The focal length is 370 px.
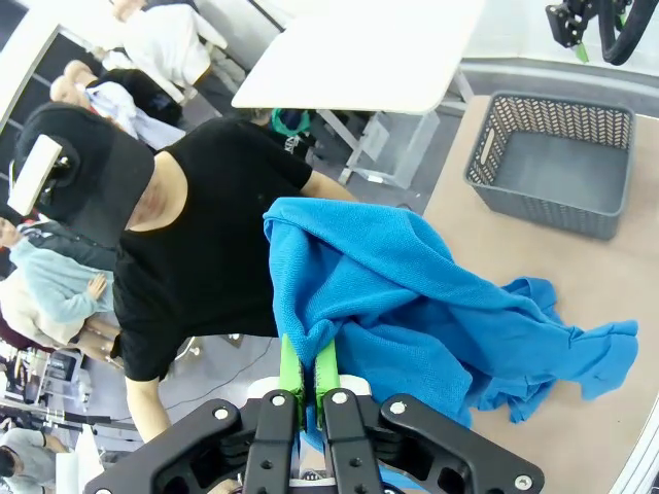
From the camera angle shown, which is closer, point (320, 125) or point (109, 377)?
point (320, 125)

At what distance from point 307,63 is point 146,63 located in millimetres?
1697

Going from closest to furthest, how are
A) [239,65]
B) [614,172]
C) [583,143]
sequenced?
[614,172] → [583,143] → [239,65]

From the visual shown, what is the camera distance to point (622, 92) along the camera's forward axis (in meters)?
1.382

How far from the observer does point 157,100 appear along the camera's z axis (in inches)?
81.10

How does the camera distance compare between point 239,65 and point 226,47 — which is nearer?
point 226,47

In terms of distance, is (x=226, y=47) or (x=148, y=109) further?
(x=226, y=47)

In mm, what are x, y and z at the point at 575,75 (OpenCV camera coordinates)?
(1341, -950, 1587)

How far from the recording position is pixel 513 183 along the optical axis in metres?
0.710

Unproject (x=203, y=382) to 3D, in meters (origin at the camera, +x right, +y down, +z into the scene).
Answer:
(-0.912, 0.957, 2.453)

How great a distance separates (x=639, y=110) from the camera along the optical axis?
1.295 m

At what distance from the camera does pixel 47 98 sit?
4.574m

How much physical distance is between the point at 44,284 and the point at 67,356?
4.130m

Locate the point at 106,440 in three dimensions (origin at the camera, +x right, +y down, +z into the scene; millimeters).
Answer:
(-2101, 1804, 2725)

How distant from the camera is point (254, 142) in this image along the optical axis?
0.650m

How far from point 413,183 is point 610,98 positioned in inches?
47.73

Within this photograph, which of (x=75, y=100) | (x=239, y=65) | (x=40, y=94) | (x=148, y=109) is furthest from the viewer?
(x=40, y=94)

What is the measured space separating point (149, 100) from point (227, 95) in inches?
37.10

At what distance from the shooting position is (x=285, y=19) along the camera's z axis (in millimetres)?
2162

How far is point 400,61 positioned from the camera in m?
1.083

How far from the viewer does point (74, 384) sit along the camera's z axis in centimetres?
408.3

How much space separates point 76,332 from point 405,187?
2477 millimetres

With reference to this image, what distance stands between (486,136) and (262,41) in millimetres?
2910
